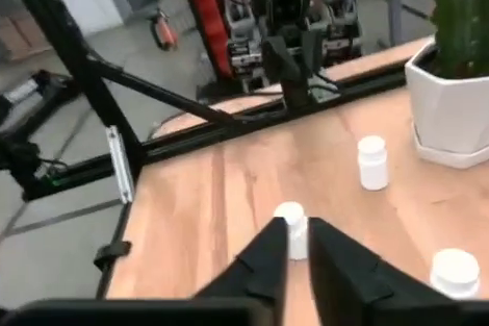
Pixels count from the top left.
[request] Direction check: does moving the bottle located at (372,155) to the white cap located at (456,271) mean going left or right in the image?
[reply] right
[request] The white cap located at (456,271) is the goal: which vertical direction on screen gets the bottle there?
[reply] down
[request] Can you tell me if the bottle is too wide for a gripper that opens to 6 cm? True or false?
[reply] False
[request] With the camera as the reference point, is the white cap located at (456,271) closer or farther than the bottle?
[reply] closer
